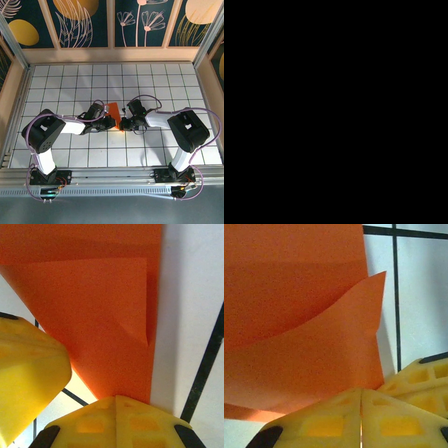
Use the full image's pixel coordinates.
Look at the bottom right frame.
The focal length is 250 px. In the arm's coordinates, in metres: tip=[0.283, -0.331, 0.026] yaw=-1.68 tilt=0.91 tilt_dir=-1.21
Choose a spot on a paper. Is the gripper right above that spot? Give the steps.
Paper: pixel (264, 285)
Going straight down, the gripper lands at: (337, 392)
Gap right in the image ≈ -0.029 m
Gap up in the image ≈ 0.044 m
Image right, in the arm's axes = (cos(yaw), sin(yaw)) = (cos(-1.68), sin(-1.68)) = (-0.109, -0.994)
Image up, in the arm's axes = (-sin(yaw), cos(yaw)) = (0.994, -0.109)
Move = gap right × image right + gap up × image up = -0.029 × (-0.109, -0.994) + 0.044 × (0.994, -0.109) = (0.047, 0.024) m
Goal = tip + move = (0.283, -0.331) + (0.047, 0.024) = (0.330, -0.307) m
Length of the move = √(0.047² + 0.024²) = 0.053 m
Lined up (within 0.02 m)? 0.053 ≥ 0.02, so no
